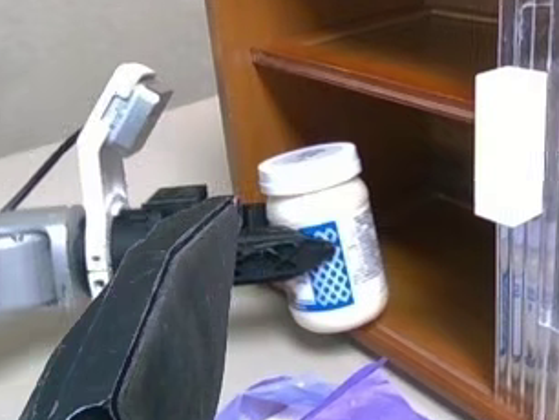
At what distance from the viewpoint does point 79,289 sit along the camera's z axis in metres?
0.372

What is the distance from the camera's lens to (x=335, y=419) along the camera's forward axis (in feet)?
0.842

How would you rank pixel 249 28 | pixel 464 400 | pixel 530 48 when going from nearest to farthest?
pixel 530 48, pixel 464 400, pixel 249 28

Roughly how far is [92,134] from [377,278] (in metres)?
0.163

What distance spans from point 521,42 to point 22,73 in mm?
749

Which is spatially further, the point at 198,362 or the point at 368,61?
the point at 368,61

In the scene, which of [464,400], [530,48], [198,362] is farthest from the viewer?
[464,400]

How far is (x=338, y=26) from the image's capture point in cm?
45.3

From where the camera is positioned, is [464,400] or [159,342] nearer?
[159,342]

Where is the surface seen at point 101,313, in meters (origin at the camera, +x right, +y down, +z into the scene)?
(-0.019, 0.011, 0.081)

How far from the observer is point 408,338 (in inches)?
14.56

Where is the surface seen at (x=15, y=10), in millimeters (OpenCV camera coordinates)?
(-308, -235, 853)

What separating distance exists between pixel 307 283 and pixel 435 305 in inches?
2.97

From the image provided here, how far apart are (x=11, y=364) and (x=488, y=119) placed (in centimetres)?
29.6

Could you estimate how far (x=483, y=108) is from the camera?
0.252m

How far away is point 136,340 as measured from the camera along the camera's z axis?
0.076 metres

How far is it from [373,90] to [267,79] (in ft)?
0.394

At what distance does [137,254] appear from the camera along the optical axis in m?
0.091

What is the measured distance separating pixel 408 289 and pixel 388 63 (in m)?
0.134

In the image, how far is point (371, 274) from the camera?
382 millimetres

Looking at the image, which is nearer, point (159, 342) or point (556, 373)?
point (159, 342)

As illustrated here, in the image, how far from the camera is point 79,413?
0.227 ft

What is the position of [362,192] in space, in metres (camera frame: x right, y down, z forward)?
(0.045, -0.009, 0.381)
